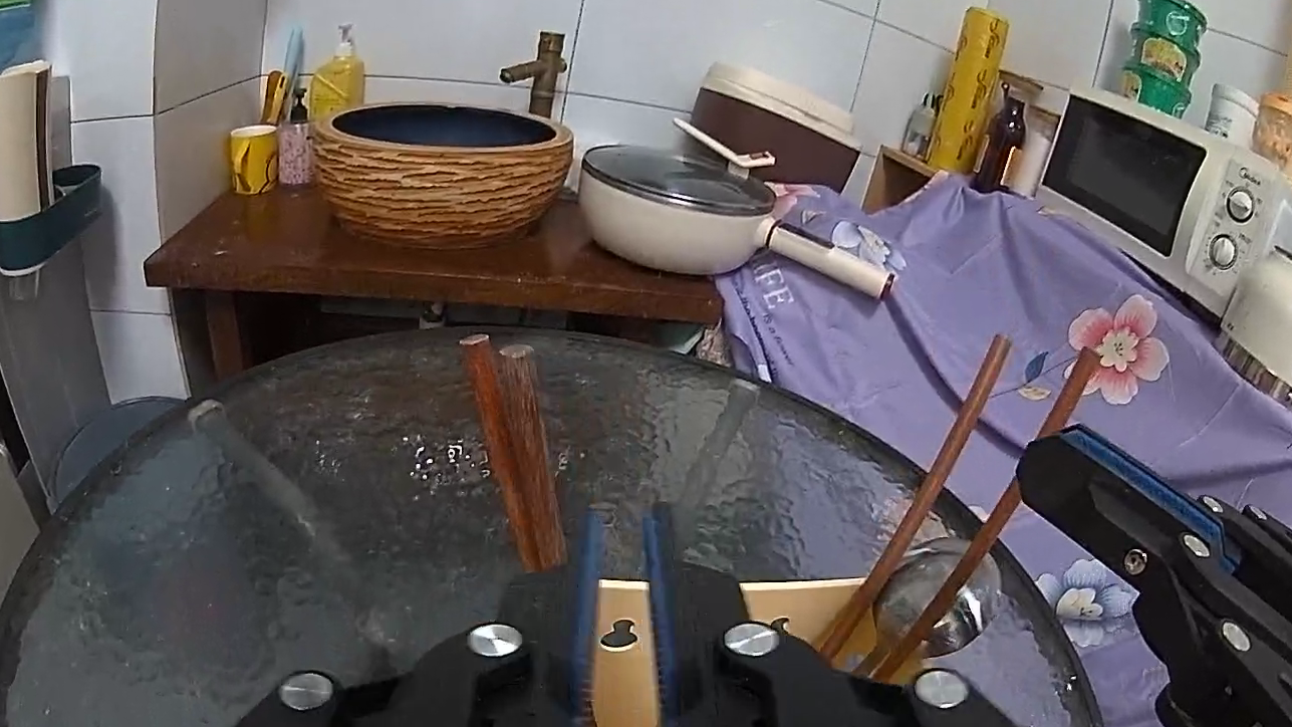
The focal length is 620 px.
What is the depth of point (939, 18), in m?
1.07
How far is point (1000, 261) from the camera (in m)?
0.85
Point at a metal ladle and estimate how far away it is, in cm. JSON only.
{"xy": [915, 588], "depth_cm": 19.4}
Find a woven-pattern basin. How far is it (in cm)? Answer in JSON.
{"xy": [444, 171], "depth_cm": 68.6}
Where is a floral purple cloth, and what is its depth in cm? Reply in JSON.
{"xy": [978, 311], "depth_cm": 82.3}
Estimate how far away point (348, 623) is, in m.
0.31
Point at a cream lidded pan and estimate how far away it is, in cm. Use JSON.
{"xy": [677, 211], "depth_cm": 75.2}
